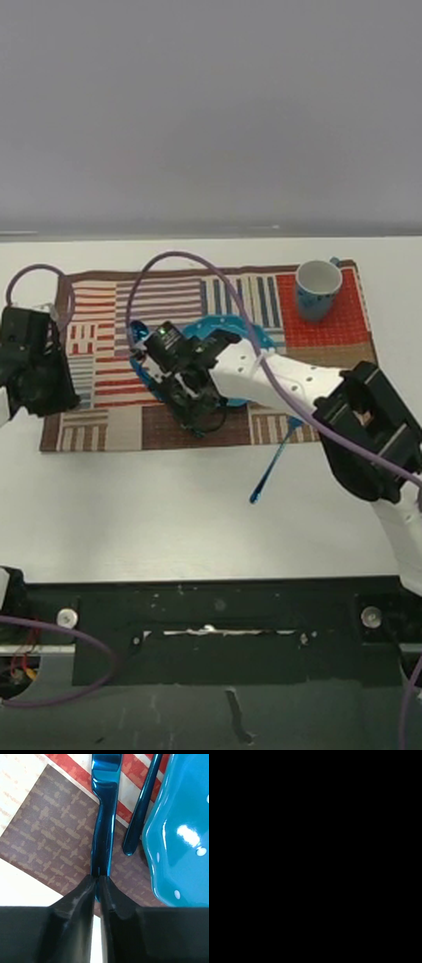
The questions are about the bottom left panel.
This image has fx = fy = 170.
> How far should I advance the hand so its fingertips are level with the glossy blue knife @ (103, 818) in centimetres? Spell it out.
two centimetres
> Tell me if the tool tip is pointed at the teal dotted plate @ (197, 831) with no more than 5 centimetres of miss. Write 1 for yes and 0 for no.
0
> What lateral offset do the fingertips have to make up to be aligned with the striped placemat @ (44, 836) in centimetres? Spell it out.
left: four centimetres
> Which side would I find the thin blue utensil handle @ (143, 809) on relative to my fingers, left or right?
right
